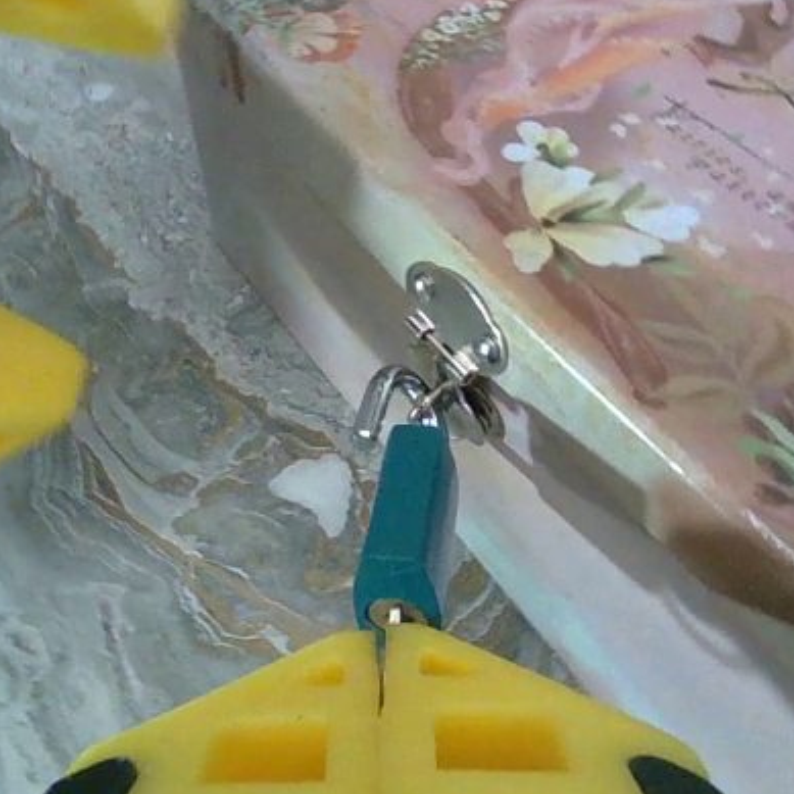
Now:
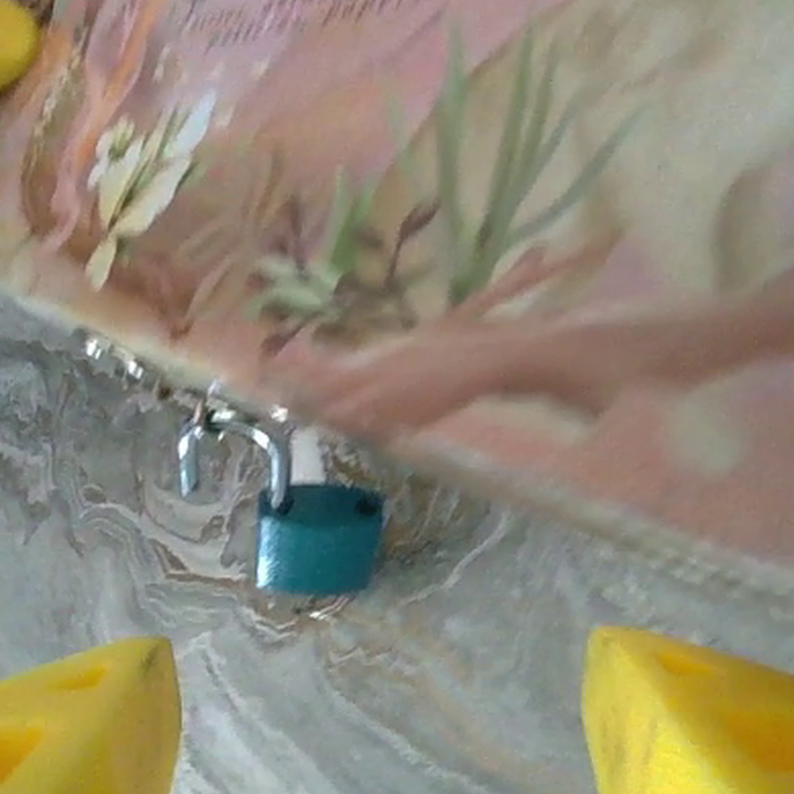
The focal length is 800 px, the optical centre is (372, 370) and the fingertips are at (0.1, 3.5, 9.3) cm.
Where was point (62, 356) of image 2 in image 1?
[37, 172]
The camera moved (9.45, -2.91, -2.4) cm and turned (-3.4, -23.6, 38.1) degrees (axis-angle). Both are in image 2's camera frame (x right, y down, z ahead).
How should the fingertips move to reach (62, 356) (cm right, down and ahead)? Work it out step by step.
Match in image 1: (37, 172)
Lens distortion: small
Without the rotation = (37, 172) rotated by (3.4, 23.6, -38.1) degrees = (302, 273)
Parallax in x = 302 - 62 = 240 px
Pixels from centre = 302 - 372 = -70 px
Depth = (focal length * move right - pixels from centre * move ahead) / parallax = (800 * 9.45 - (-70) * (-2.4)) / 240 = (7560 - 168) / 240 = 7392 / 240 = 30.8 cm
Right of the camera = (x - centre x) * depth / focal length = (62 - 372) * 30.8 / 800 = -11.9 cm
Down from the camera = (y - centre y) * depth / focal length = (356 - 370) * 30.8 / 800 = -0.5 cm
From the fingertips = (right, down, depth) - fingertips = (-11.9, -0.5, 30.8) - (0.1, 3.5, 9.3) = (-12.0, -4.0, 21.5) cm
If I closed now, would that point be between the fingertips? no
